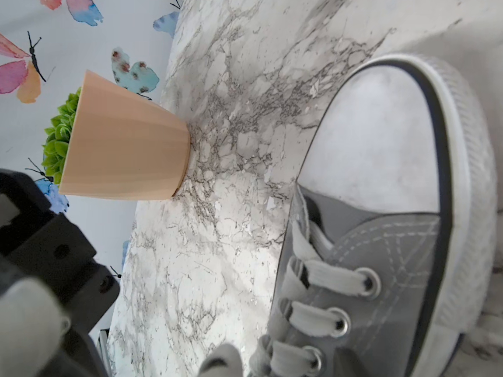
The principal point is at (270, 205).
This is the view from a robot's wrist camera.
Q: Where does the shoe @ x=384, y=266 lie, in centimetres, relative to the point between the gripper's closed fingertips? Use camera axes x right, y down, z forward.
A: (3.3, -3.2, -0.3)
